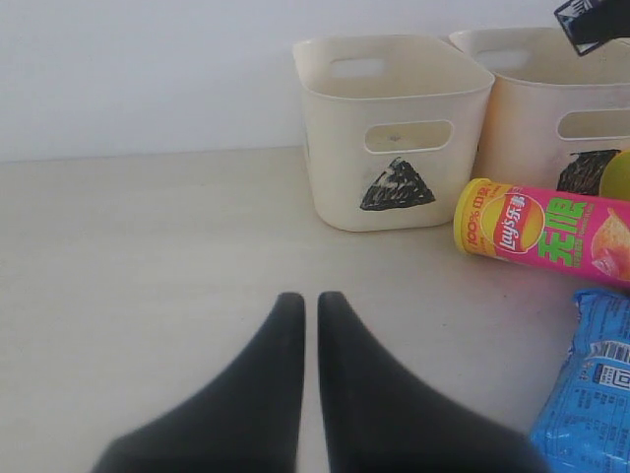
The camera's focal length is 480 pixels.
pink tube pixel - <551, 229>
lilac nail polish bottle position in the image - lilac nail polish bottle not found
